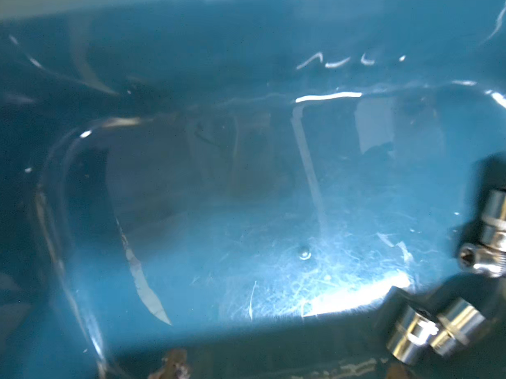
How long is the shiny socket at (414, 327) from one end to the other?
The longest side of the shiny socket at (414, 327) is approximately 3 centimetres.
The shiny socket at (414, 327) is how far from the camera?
Relative to the camera, the shiny socket at (414, 327) sits at a depth of 14 centimetres.
